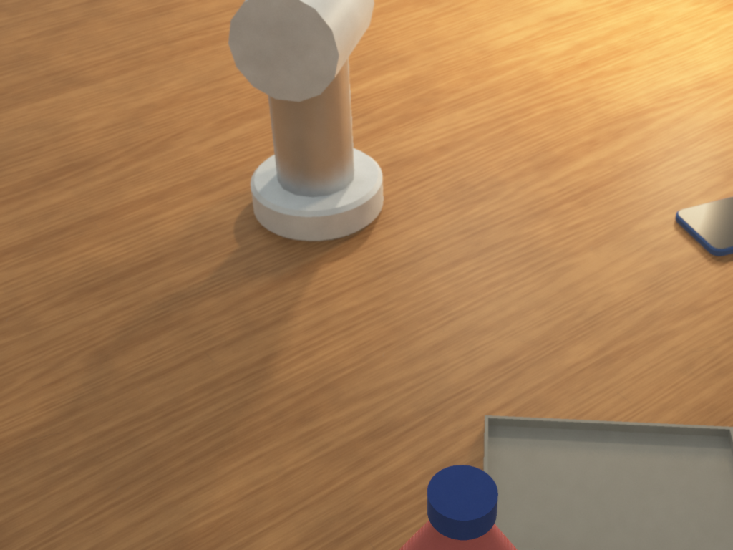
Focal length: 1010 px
**Please compute the straight-line distance between the spot at 716,248 and the spot at 309,55. Measure in millimeters. Tell me briefly.**
Between the spot at 716,248 and the spot at 309,55, the distance is 398mm.

**How far from the camera would you say the spot at 566,442 is? Measure in millimeters. Tell me briefly.**
The spot at 566,442 has a depth from the camera of 735mm.

**Distance, the spot at 364,18 to the spot at 359,141? Measure in millimeters. Tell me briefly.**
From the spot at 364,18 to the spot at 359,141 it is 219mm.

**How far are the spot at 327,126 and the spot at 539,127 from each other? Measure in millimeters. Tell me briefly.**
The spot at 327,126 and the spot at 539,127 are 297mm apart.

**How far does the spot at 327,126 lie from the point of view of this shot? Measure in millimeters. Tell me briefly.**
Measured from the camera, the spot at 327,126 is 900mm away.

